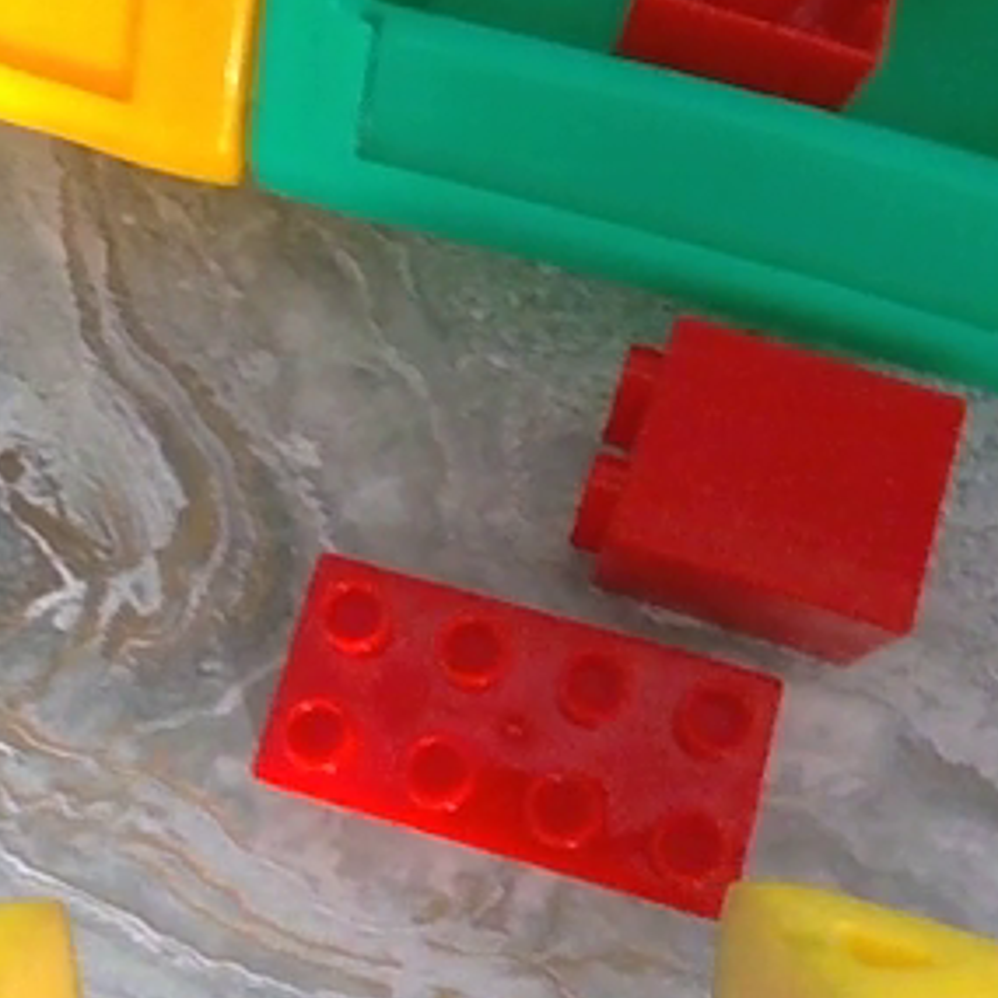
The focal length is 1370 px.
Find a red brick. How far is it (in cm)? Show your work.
Position in the image: (516, 730)
Opposite edges: (285, 671), (758, 801)
Apparent span = sqrt((758 - 285)**2 + (801 - 671)**2) = 491 px
True span ~ 6.3 cm
Depth = focal length * true span / apparent span = 1370 * 6.3 / 491 = 17.6 cm
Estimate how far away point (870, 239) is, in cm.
17.2
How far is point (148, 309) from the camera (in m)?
0.218
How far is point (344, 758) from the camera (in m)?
0.173
